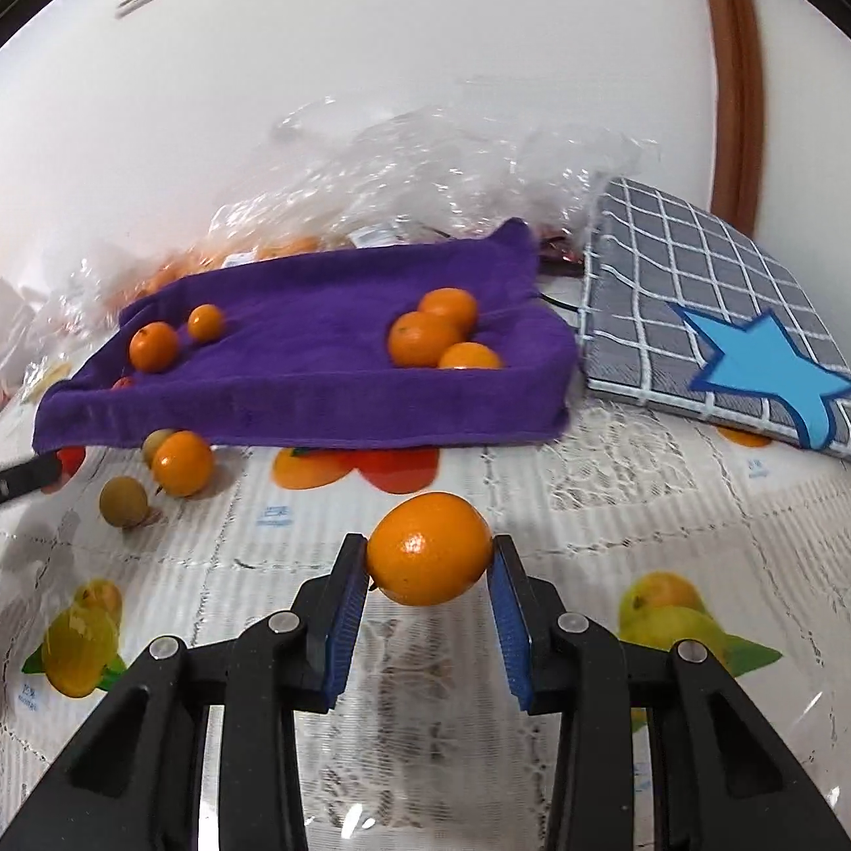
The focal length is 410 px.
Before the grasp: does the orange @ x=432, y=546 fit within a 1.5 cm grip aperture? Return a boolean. false
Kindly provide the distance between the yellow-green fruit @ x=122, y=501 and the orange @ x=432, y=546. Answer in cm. 16.3 cm
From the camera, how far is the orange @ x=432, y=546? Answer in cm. 10.1 cm
